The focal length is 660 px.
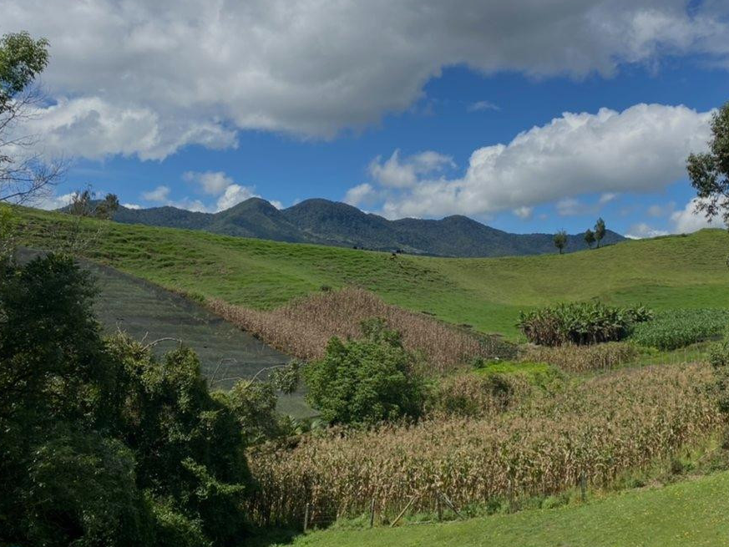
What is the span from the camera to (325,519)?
19.6 m

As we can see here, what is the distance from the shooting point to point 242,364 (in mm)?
38727

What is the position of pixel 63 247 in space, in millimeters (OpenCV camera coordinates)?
(-7168, -642, 16184)

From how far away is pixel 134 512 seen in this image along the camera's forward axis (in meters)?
12.8

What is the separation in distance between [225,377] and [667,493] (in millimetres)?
23035

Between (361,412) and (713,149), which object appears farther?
(361,412)

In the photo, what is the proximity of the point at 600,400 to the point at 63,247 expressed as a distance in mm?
18957

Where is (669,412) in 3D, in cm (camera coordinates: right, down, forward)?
(889, 403, 1893)

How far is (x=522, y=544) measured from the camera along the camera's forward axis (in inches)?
573

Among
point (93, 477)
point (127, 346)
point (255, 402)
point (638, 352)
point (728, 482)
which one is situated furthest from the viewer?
point (638, 352)

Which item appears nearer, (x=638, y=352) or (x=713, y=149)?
(x=713, y=149)

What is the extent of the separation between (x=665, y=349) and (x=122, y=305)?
3748 cm

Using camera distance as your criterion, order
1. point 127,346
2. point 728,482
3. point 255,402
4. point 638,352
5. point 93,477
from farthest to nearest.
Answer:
point 638,352 > point 255,402 > point 127,346 > point 728,482 > point 93,477

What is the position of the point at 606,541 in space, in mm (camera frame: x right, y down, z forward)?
(4945, 5447, 13475)

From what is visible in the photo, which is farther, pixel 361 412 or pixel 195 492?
pixel 361 412

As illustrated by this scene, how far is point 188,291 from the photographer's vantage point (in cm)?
5525

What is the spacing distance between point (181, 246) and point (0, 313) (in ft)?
212

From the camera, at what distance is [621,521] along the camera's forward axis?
14.3m

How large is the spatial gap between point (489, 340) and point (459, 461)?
107ft

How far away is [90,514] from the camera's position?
37.1ft

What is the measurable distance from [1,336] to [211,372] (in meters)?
22.8

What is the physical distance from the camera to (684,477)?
54.3 feet

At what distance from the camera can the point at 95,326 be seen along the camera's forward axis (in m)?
13.8
